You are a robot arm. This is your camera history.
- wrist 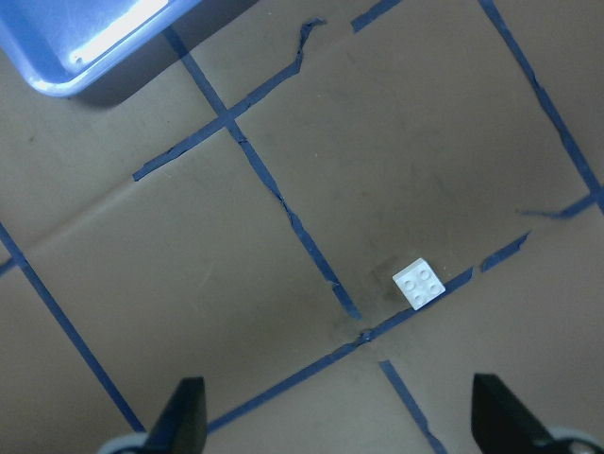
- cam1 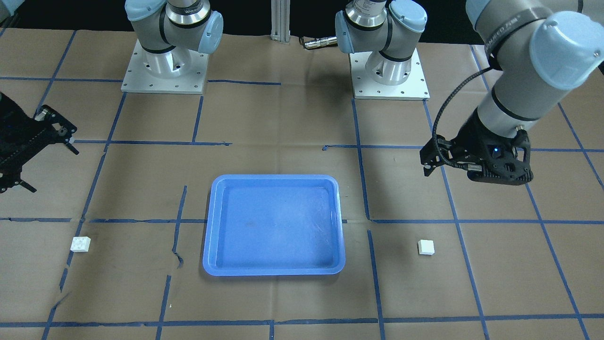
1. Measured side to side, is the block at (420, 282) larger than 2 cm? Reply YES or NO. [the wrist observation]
YES.
